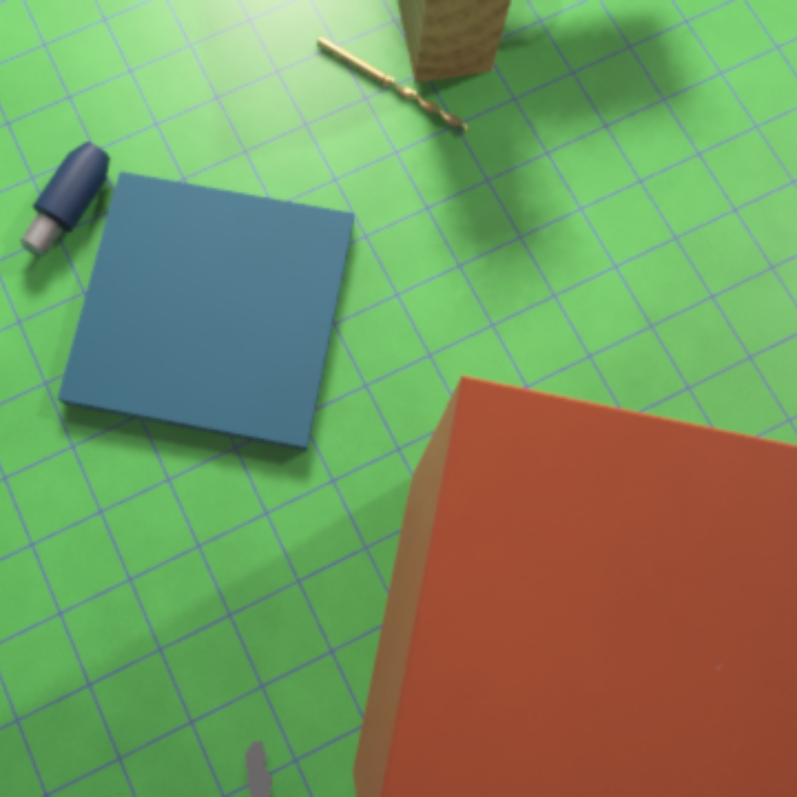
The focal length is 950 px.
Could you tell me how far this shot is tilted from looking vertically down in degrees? 15
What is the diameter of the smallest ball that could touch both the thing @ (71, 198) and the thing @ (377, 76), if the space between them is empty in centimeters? 8.9
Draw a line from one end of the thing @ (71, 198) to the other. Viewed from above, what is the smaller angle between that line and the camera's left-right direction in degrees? 62
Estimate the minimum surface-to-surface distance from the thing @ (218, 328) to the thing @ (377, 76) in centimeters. 5.2
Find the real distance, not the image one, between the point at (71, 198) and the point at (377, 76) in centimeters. 12.1
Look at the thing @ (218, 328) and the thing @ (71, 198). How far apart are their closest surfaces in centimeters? 0.4
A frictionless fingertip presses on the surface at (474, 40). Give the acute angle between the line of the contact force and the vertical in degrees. 90
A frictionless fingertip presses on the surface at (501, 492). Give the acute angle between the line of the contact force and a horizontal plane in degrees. 90
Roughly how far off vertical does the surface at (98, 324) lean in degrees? 90
